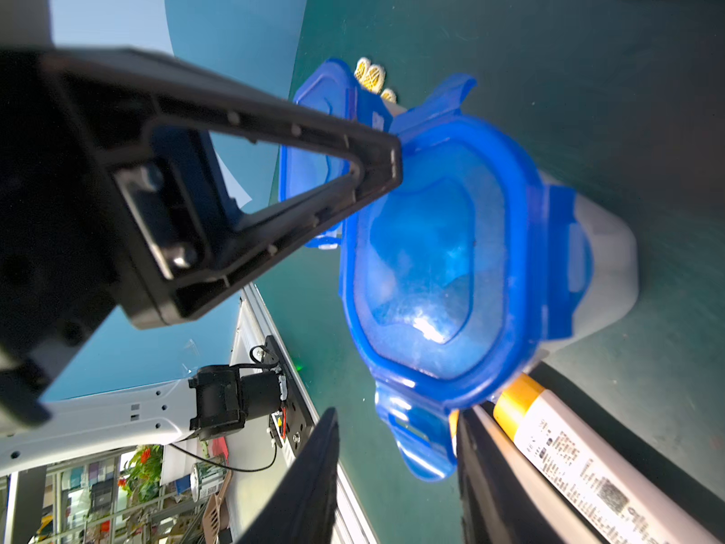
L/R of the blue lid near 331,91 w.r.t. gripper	left
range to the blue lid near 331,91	148 mm
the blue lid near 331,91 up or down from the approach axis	up
